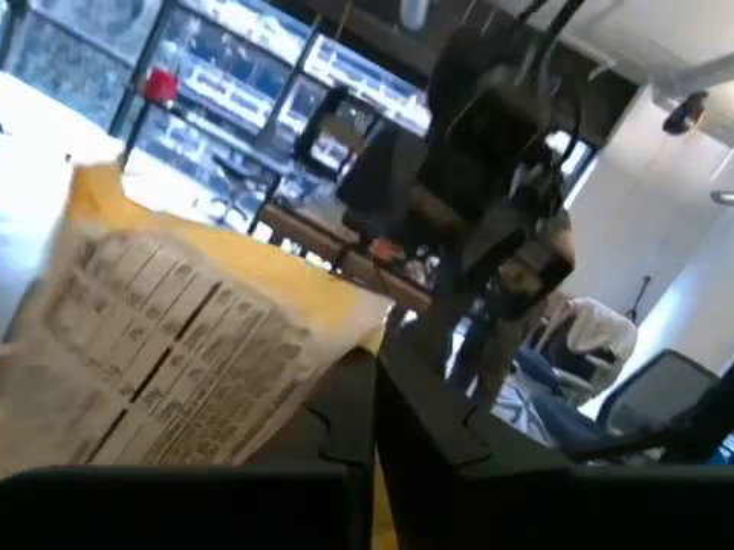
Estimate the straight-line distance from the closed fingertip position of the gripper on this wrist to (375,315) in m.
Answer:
0.011

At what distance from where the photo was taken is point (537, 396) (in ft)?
9.798

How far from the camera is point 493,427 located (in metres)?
0.069

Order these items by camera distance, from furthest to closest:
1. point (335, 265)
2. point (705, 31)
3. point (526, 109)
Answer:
point (705, 31) > point (335, 265) > point (526, 109)

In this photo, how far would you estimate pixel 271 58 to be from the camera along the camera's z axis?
4.074m

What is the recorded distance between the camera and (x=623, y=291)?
4.239m

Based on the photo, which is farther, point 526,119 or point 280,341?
point 526,119

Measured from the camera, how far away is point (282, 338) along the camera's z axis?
107mm

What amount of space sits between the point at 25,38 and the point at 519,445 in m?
5.310

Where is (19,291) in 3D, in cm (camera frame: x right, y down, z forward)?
(-155.5, 7.2, 209.8)

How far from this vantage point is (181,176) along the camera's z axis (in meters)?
4.237

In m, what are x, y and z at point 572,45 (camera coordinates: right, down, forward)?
(1.707, -1.918, 4.245)

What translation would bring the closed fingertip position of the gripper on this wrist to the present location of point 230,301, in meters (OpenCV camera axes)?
(-0.034, -0.014, 0.003)

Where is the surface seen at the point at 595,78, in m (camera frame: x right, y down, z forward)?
(1.906, -1.645, 4.275)

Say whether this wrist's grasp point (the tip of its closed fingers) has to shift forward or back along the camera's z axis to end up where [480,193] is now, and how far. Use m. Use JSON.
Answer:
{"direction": "forward", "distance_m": 0.206}

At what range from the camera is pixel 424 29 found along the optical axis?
13.579ft

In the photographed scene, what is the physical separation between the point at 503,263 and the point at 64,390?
0.262 meters

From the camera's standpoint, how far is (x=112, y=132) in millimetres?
4182

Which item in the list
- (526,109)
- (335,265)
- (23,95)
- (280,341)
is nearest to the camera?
(280,341)

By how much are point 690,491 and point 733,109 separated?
188.25 inches

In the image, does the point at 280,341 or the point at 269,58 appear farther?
the point at 269,58

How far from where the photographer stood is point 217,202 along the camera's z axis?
4265 millimetres

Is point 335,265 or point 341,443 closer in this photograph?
point 341,443

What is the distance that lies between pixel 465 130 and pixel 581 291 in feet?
14.447

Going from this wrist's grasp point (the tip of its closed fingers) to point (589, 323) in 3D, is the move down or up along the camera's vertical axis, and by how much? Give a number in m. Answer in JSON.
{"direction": "down", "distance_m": 0.311}

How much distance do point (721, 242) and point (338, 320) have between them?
179.75 inches

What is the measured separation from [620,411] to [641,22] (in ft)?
8.804
